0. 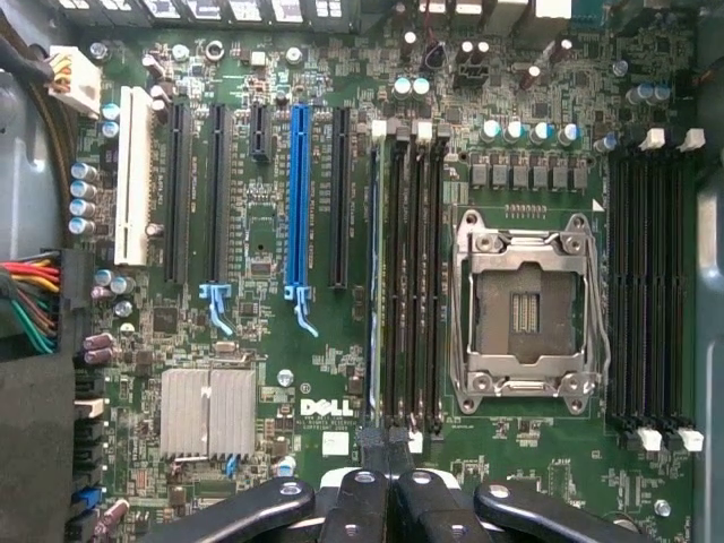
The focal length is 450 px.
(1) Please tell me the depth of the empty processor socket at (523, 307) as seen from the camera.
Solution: 227 mm
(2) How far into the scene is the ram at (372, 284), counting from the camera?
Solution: 225 mm
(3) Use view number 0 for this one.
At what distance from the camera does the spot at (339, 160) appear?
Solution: 224 mm
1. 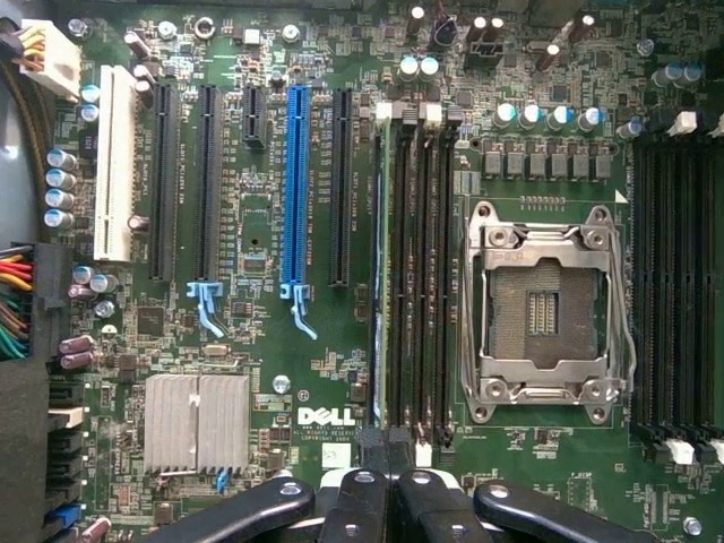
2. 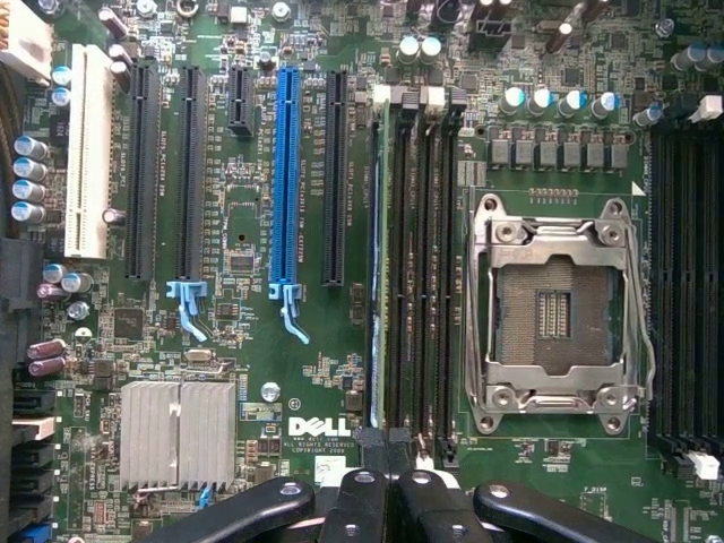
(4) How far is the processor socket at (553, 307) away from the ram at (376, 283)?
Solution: 78 mm
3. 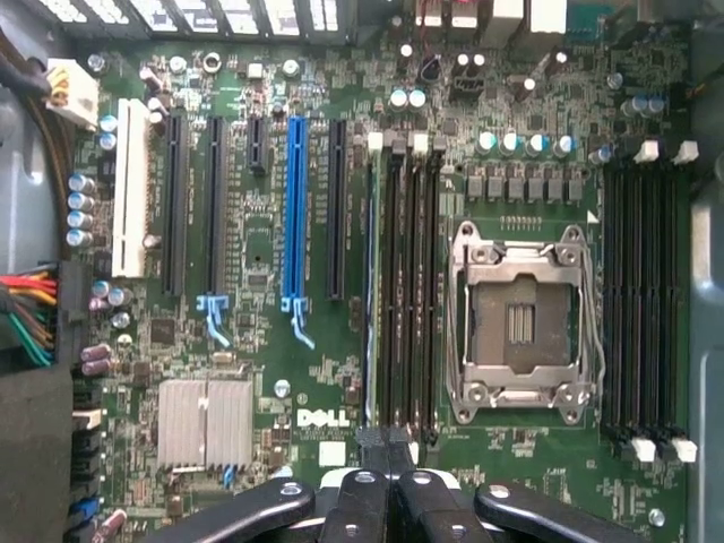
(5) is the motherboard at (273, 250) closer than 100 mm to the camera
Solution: no
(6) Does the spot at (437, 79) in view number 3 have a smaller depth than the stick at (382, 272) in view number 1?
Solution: no
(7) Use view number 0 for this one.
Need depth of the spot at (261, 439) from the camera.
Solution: 225 mm
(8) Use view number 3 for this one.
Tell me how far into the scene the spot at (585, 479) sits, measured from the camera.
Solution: 231 mm
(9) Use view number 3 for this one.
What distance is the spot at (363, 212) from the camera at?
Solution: 231 mm
